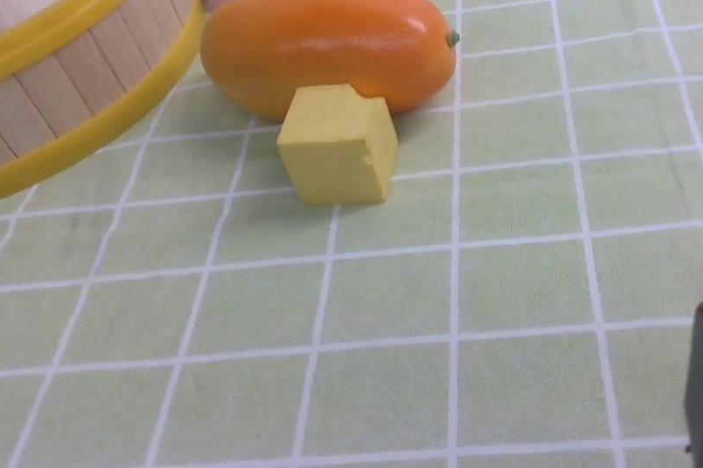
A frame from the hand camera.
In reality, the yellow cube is 0.05 metres wide.
